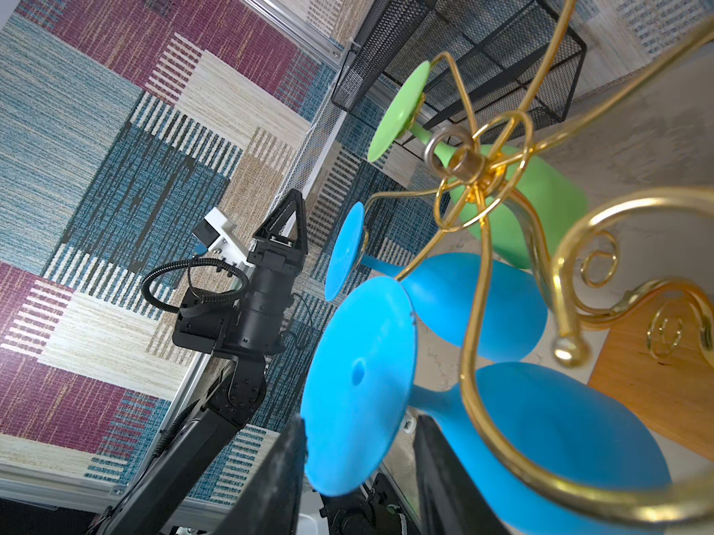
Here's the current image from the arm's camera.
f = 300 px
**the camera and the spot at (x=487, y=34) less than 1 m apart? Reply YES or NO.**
YES.

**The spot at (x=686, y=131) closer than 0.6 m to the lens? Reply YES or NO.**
YES.

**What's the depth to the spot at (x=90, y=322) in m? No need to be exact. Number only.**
0.61

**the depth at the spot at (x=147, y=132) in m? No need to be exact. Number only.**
0.62

